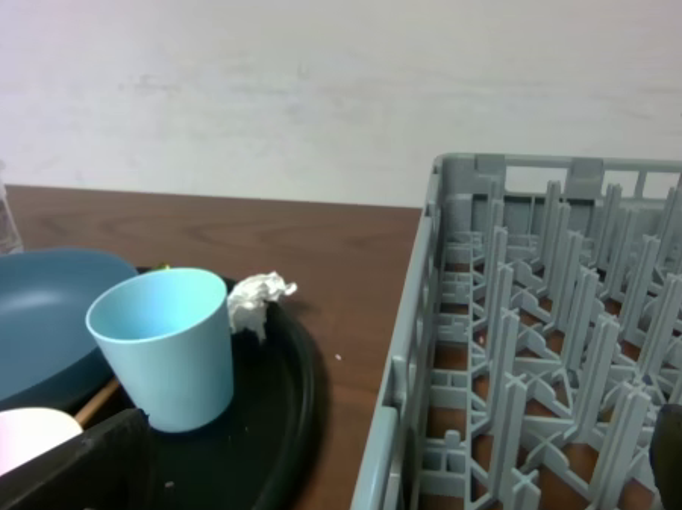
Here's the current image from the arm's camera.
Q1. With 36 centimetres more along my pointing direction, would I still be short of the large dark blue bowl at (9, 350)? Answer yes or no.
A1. no

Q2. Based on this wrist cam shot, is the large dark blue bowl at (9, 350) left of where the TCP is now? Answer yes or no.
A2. yes

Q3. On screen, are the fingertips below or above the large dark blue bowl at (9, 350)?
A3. below

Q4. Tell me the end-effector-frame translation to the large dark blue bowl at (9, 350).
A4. left by 30.4 centimetres; down by 14.1 centimetres; forward by 24.2 centimetres

